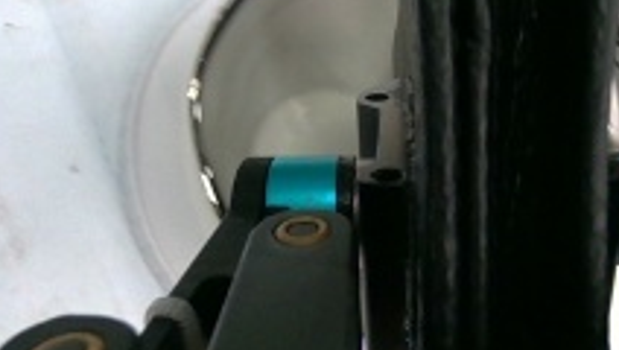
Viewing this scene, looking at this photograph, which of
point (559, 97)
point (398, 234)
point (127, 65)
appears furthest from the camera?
point (127, 65)

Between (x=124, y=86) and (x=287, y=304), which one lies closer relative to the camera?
(x=287, y=304)

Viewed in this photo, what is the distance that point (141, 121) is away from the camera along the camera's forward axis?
0.742 ft

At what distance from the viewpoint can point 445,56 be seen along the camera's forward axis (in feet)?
0.214

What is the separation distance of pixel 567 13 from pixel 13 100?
204 millimetres

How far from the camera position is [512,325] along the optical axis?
0.068 m

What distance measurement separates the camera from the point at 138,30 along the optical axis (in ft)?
0.808

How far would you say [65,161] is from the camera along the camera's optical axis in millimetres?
226

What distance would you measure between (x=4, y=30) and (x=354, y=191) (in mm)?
181

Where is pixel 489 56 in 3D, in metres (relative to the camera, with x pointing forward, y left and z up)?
(0.064, -0.019, 0.012)

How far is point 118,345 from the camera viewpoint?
2.51 inches

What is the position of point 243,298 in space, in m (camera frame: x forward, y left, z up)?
(0.067, 0.006, -0.013)

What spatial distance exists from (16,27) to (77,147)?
45mm

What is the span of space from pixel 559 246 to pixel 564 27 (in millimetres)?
23

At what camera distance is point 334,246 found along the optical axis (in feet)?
0.245

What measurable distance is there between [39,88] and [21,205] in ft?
0.131

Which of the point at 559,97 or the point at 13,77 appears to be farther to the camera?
the point at 13,77

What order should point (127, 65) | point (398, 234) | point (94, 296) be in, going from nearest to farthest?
point (398, 234), point (94, 296), point (127, 65)

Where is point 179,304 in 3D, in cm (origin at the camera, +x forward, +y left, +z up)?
(7.5, 1.4, -1.5)

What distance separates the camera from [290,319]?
0.208ft

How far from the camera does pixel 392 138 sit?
0.108 metres

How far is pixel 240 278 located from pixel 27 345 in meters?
0.021

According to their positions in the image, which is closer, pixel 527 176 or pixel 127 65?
pixel 527 176
